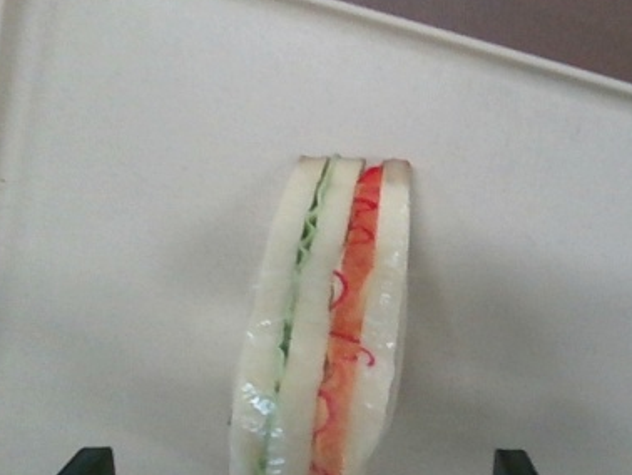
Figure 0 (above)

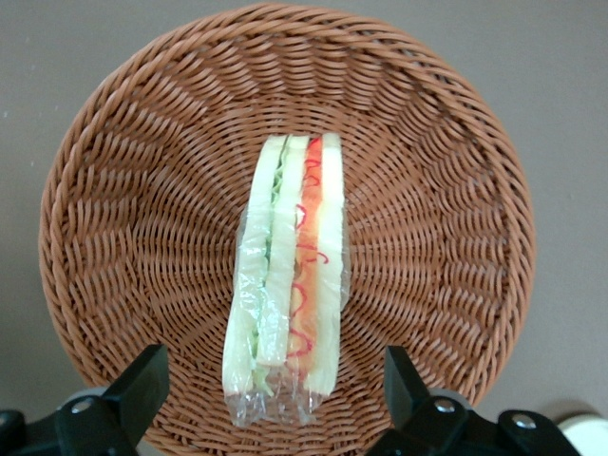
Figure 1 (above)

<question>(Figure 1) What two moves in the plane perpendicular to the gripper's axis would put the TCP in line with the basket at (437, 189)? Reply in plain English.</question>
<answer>That's 4.0 inches right and 2.6 inches up.</answer>
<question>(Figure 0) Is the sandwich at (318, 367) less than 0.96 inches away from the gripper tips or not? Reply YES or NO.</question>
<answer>NO</answer>
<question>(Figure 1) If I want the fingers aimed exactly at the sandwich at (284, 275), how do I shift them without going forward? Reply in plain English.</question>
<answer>Just 0.1 inches right and 1.2 inches up.</answer>
